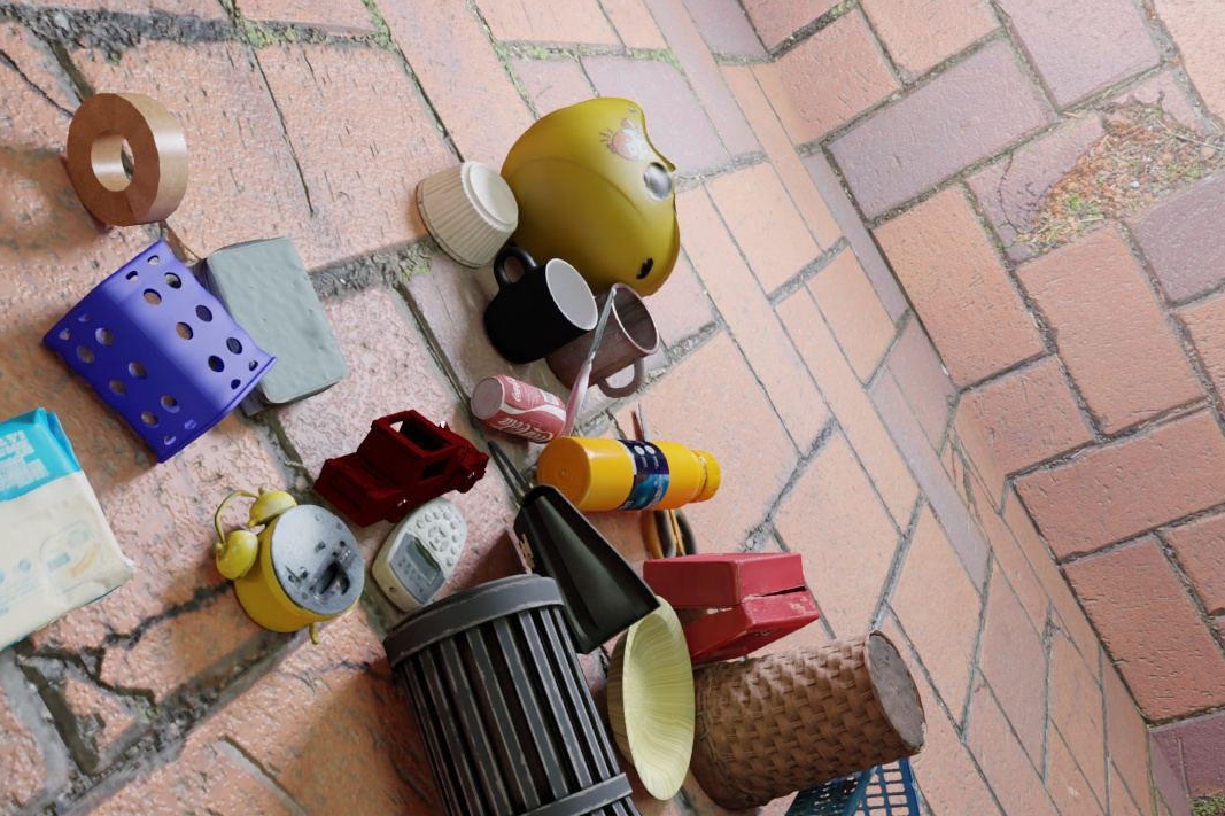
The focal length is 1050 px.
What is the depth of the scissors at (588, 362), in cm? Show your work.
Edges: (615, 287), (562, 436)
Physical span across the view ≈ 16.7 cm
Apparent span = √((615 − 562)² + (436 − 287)²) = 158 px
Distance = focal length × physical span ÷ apparent span = 1050 × 16.7 ÷ 158 = 111.0 cm
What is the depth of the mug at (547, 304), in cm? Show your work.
Edges: (515, 245), (516, 365)
Physical span across the view ≈ 12.8 cm
Apparent span = √((516 − 515)² + (365 − 245)²) = 120 px
Distance = focal length × physical span ÷ apparent span = 1050 × 12.8 ÷ 120 = 112.0 cm
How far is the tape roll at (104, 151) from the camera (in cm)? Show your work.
Edges: (126, 93), (126, 226)
Physical span across the view ≈ 9.7 cm
Apparent span = 226 − 93 = 133 px
Distance = focal length × physical span ÷ apparent span = 1050 × 9.7 ÷ 133 = 76.6 cm
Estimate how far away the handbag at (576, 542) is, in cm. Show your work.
Edges: (492, 440), (602, 645)
Physical span across the view ≈ 20.3 cm
Apparent span = √((602 − 492)² + (645 − 440)²) = 233 px
Distance = focal length × physical span ÷ apparent span = 1050 × 20.3 ÷ 233 = 91.5 cm
